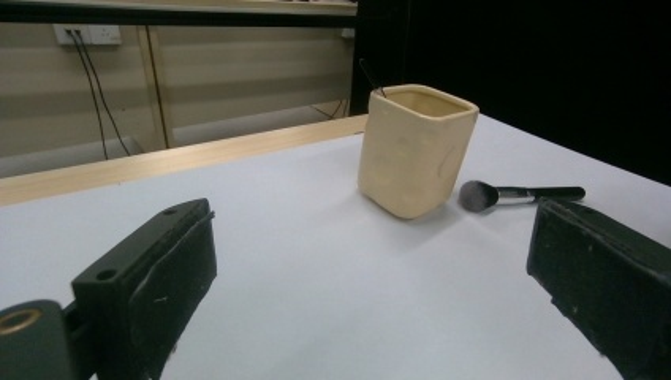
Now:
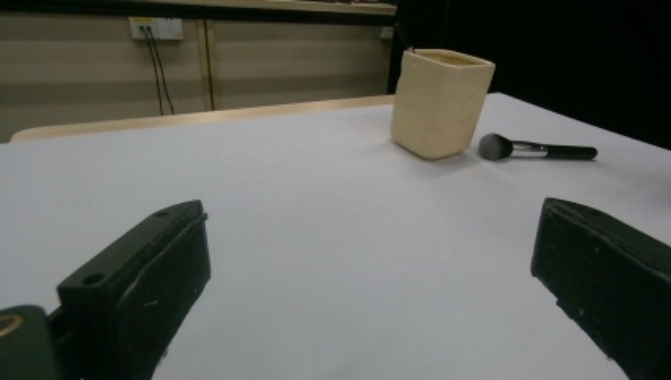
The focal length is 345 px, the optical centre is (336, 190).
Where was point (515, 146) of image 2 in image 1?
[500, 193]
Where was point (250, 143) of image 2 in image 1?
hidden
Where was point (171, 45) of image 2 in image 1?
[107, 50]
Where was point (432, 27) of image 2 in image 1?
[395, 28]
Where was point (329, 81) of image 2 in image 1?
[290, 84]
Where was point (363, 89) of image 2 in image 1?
[325, 91]
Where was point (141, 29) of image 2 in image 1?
[68, 33]
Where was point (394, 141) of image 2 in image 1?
[364, 194]
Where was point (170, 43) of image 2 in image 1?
[106, 48]
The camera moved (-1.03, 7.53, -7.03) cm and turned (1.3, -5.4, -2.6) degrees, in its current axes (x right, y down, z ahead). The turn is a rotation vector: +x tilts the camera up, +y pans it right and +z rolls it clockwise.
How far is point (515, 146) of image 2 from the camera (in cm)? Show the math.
In image 1: (500, 193)
Lens distortion: small
With the camera's turn undone = (500, 193) rotated by (-1.3, 5.4, 2.6) degrees = (541, 210)
Shift in y = 210 - 146 = 64 px
Pixels from centre = 210 - 190 = 20 px
Depth = (focal length * move down - pixels from centre * move ahead) / shift = (345 * 7.53 - 20 * (-7.03)) / 64 = (2597.85 - (-140.6)) / 64 = 2738.45 / 64 = 42.8 cm
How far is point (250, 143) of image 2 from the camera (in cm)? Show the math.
In image 1: hidden, so can't triangulate
Depth ~ 39.6 cm
